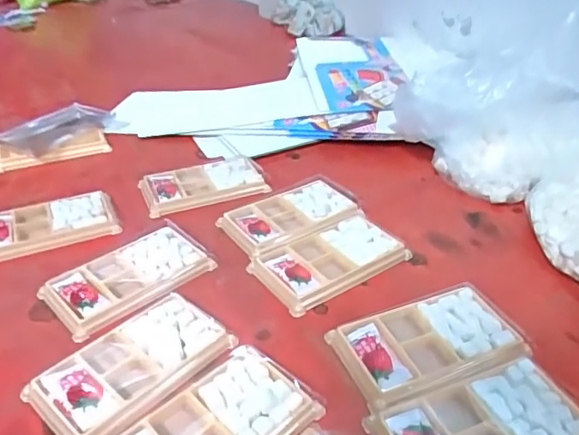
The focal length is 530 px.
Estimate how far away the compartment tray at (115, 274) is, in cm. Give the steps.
Opposite edges: (56, 316), (195, 240)
True span ≈ 14.0 cm
Span in the image = √((195 − 56)² + (316 − 240)²) = 158 px
Distance = focal length × true span / span in the image = 530 × 14.0 / 158 = 47.0 cm
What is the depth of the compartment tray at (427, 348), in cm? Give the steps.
Opposite edges: (348, 372), (502, 314)
True span ≈ 12.5 cm
Span in the image = √((502 − 348)² + (372 − 314)²) = 165 px
Distance = focal length × true span / span in the image = 530 × 12.5 / 165 = 40.2 cm
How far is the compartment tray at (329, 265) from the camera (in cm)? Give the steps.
Opposite edges: (247, 270), (411, 253)
True span ≈ 15.3 cm
Span in the image = √((411 − 247)² + (270 − 253)²) = 165 px
Distance = focal length × true span / span in the image = 530 × 15.3 / 165 = 49.1 cm
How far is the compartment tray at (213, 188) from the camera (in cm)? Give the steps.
Opposite edges: (143, 197), (261, 170)
True span ≈ 13.7 cm
Span in the image = √((261 − 143)² + (197 − 170)²) = 121 px
Distance = focal length × true span / span in the image = 530 × 13.7 / 121 = 60.0 cm
